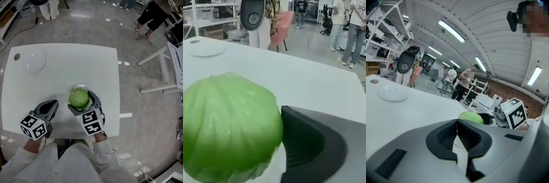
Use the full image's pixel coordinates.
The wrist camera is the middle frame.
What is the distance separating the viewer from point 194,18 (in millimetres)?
1051

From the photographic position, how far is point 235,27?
115.95 inches

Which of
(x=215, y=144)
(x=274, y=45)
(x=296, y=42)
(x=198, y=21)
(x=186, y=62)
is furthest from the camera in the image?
(x=296, y=42)

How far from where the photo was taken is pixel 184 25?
1.263m

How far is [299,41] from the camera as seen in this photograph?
10.293ft

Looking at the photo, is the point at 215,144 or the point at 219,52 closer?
the point at 215,144

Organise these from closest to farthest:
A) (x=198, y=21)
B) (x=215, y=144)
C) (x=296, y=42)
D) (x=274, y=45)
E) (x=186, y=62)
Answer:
(x=215, y=144) → (x=186, y=62) → (x=198, y=21) → (x=274, y=45) → (x=296, y=42)

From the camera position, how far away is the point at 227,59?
1.060 feet

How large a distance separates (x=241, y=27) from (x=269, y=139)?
12.025 feet

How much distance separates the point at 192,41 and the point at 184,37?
6.030ft

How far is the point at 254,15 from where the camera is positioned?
3.420 feet

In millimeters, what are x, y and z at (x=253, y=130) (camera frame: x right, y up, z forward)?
(-12, -26, 75)

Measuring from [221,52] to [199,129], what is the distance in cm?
35.8

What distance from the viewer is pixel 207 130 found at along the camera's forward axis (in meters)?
0.061

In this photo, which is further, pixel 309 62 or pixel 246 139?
pixel 309 62

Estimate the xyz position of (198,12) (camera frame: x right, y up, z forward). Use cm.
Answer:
(-115.5, 128.1, 110.1)

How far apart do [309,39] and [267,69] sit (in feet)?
12.482

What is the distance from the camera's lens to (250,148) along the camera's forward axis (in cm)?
7.6

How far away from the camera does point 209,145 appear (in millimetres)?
62

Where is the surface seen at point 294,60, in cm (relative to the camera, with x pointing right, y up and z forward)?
(7.5, 10.3, 39.2)

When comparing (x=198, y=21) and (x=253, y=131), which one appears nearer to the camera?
(x=253, y=131)

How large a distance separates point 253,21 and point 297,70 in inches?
42.46

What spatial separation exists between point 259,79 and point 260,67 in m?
0.059
